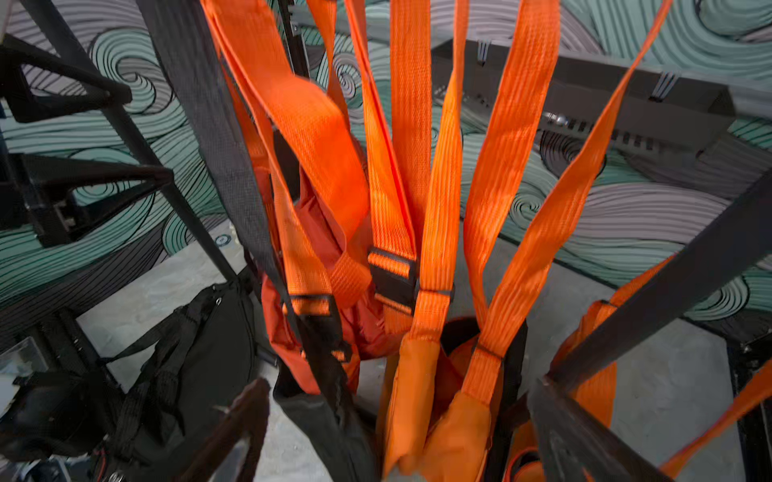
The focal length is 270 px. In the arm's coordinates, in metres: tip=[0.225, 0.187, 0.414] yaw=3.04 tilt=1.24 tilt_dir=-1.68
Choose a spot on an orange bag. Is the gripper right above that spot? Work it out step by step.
Orange bag: pixel (450, 425)
Going straight down, the gripper lands at: (390, 469)
Offset right in the image ≈ 0.052 m
Offset up in the image ≈ 0.027 m
Image right, in the arm's axes = (cos(yaw), sin(yaw)) = (cos(3.04), sin(3.04)) = (-0.995, 0.101)
Image up, in the arm's axes = (-sin(yaw), cos(yaw)) = (-0.101, -0.995)
Move = offset right × image right + offset up × image up = 0.052 × (-0.995, 0.101) + 0.027 × (-0.101, -0.995) = (-0.054, -0.022) m
New position = tip + move = (0.225, 0.187) + (-0.054, -0.022) = (0.171, 0.165) m
Length of the move = √((-0.054)² + (-0.022)²) = 0.058 m
Lined up (within 0.02 m)? 0.058 ≥ 0.02, so no
